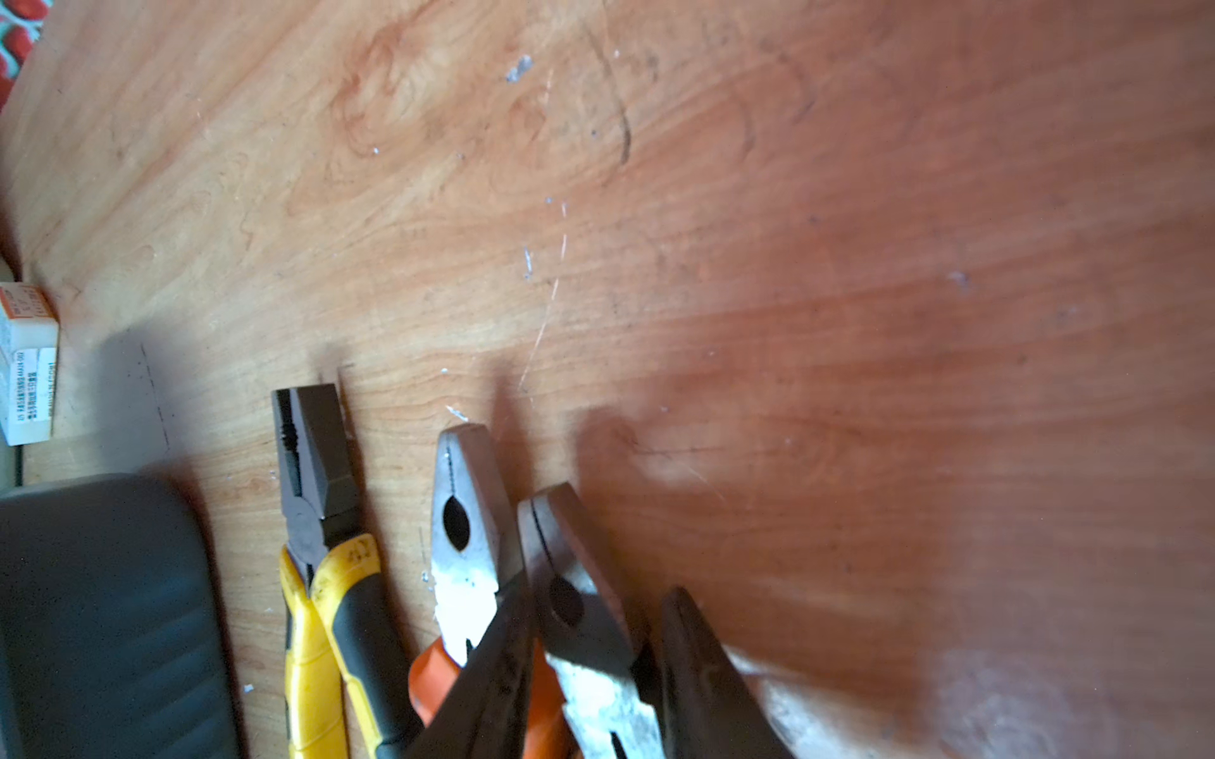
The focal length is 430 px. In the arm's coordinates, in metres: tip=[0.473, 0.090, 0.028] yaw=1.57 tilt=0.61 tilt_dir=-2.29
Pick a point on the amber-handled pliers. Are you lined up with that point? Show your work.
Amber-handled pliers: at (573, 591)
Where the gripper would land, going straight down: (598, 614)
Offset right in the picture ≈ -0.003 m
Offset up in the picture ≈ 0.007 m
Picture right, in the arm's axes = (cos(yaw), sin(yaw)) = (cos(1.57), sin(1.57)) = (0.001, 1.000)
Picture up, in the arm's axes = (-sin(yaw), cos(yaw)) = (-1.000, 0.001)
Move = offset right · picture right + offset up · picture up = -0.003 · (0.001, 1.000) + 0.007 · (-1.000, 0.001) = (-0.007, -0.003) m
Target = tip + move = (0.473, 0.090) + (-0.007, -0.003) = (0.466, 0.087) m
Length of the move = √((-0.007)² + (-0.003)²) = 0.008 m
Lined up (within 0.02 m)? 0.008 < 0.02, so yes
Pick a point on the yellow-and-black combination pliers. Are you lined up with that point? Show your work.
Yellow-and-black combination pliers: at (316, 473)
Where the gripper would land, going straight down: (598, 614)
Offset right in the picture ≈ -0.100 m
Offset up in the picture ≈ 0.016 m
Picture right, in the arm's axes = (cos(yaw), sin(yaw)) = (cos(1.57), sin(1.57)) = (0.001, 1.000)
Picture up, in the arm's axes = (-sin(yaw), cos(yaw)) = (-1.000, 0.001)
Move = offset right · picture right + offset up · picture up = -0.100 · (0.001, 1.000) + 0.016 · (-1.000, 0.001) = (-0.016, -0.100) m
Target = tip + move = (0.473, 0.090) + (-0.016, -0.100) = (0.457, -0.010) m
Length of the move = √((-0.016)² + (-0.100)²) = 0.101 m
Lined up (within 0.02 m)? 0.101 ≥ 0.02, so no
